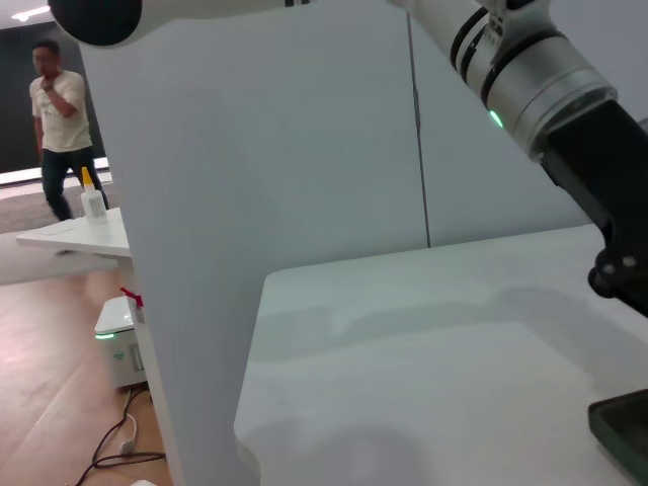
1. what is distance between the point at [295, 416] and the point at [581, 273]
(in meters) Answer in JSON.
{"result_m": 0.377}
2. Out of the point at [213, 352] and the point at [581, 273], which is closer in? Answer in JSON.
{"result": "point at [581, 273]"}
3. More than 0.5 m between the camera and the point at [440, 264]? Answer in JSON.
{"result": true}
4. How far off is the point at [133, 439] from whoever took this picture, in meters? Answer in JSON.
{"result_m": 2.067}
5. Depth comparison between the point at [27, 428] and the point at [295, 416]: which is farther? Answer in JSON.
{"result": "point at [27, 428]"}
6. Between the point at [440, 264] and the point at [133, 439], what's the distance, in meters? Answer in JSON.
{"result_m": 1.668}
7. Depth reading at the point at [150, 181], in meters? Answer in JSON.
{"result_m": 0.781}
